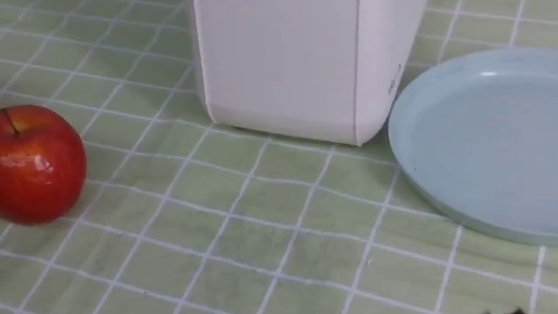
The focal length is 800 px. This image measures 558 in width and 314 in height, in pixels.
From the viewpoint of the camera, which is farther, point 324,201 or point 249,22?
point 324,201

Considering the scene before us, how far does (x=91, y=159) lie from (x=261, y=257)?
168 mm

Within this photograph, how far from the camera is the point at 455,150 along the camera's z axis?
1.884 feet

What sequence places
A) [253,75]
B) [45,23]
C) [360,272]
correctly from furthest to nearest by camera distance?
1. [45,23]
2. [253,75]
3. [360,272]

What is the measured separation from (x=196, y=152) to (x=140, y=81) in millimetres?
109

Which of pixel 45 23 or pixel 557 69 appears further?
pixel 45 23

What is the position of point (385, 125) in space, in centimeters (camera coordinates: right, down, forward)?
(7.8, -2.3, 59.9)

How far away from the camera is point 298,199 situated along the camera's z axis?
1.805 feet

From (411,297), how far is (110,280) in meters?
0.19

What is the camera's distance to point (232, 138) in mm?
602

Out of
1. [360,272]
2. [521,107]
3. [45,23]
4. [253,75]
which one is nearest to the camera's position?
[360,272]

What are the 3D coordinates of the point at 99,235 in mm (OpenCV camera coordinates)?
(-122, 54, 533)

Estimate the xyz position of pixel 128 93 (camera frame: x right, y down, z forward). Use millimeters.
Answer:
(-125, -53, 657)

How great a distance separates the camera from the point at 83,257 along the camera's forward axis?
0.52 m

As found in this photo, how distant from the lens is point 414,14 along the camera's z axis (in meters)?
0.60

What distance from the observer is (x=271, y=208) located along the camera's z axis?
54.6 centimetres

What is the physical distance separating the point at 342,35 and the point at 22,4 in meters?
0.41

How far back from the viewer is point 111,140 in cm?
61.1

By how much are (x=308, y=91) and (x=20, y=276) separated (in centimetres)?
22.6

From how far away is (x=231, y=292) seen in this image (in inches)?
19.37

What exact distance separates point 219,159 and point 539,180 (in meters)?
0.22

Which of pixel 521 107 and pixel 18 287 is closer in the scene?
pixel 18 287

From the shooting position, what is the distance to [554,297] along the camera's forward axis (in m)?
0.48
